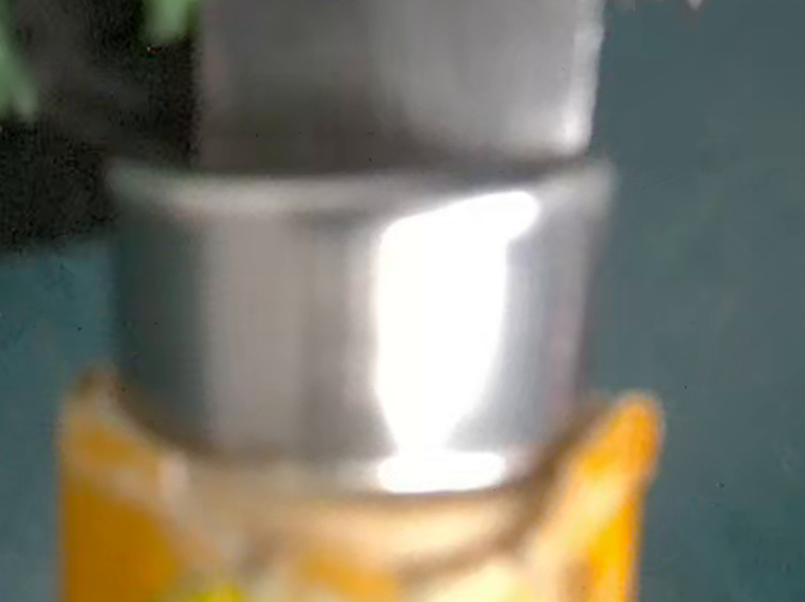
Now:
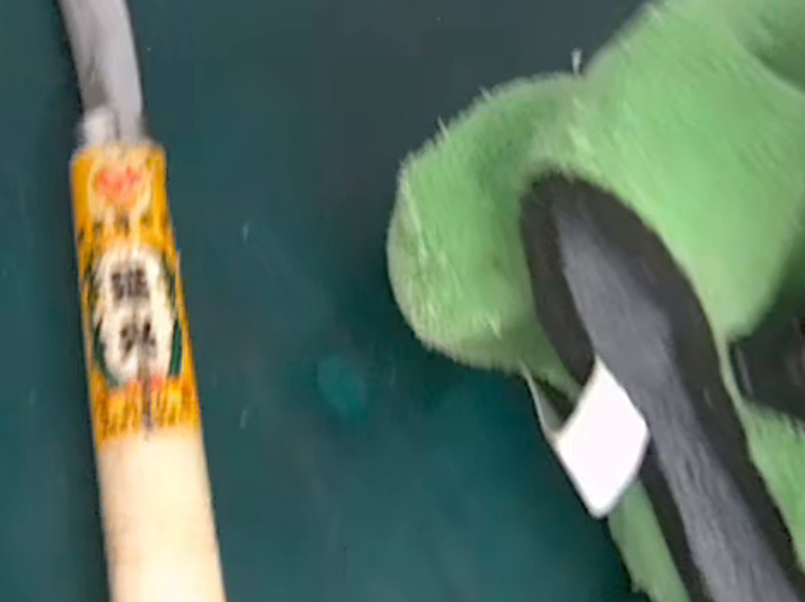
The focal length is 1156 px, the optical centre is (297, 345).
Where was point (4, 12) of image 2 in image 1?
out of view
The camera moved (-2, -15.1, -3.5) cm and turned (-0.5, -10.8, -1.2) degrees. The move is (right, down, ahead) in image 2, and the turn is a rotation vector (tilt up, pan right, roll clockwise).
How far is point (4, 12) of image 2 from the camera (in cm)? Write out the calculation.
In image 1: out of view, so can't triangulate
Depth by eye ≈ 27.2 cm
